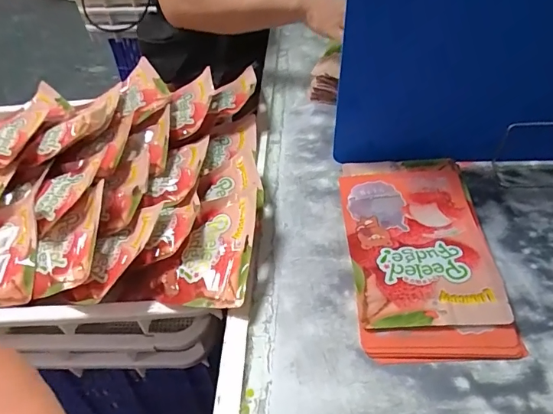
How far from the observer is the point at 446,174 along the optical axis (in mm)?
583

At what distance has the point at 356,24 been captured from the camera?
47.6 cm

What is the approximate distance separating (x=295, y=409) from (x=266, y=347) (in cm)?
7.0

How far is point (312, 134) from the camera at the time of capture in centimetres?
71.5

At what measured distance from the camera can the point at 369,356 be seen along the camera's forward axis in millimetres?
435

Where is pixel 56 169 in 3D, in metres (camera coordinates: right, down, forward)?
(-0.351, -0.060, 0.669)

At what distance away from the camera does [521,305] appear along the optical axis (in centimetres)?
47.3

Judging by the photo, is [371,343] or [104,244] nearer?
[371,343]

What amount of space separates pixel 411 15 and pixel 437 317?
1.094 feet

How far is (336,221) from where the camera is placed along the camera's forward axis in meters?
0.576

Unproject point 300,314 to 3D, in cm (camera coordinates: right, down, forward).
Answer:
(2.7, 12.0, 47.4)

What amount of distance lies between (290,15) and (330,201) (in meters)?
0.347

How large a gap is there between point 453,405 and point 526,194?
13.10 inches

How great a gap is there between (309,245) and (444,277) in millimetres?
163

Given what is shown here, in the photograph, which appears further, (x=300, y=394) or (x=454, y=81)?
(x=454, y=81)

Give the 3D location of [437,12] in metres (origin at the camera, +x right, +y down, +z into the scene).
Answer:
(0.186, -0.225, 0.504)

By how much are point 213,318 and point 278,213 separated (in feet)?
0.567

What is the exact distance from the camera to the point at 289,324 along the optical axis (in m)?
0.465

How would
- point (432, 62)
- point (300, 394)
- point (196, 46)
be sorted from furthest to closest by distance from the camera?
1. point (196, 46)
2. point (432, 62)
3. point (300, 394)

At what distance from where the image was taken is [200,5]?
2.329 feet

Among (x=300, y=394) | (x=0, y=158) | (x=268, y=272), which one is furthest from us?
(x=0, y=158)

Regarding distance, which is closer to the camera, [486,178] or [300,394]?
[300,394]

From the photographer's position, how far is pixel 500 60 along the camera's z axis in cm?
60.7
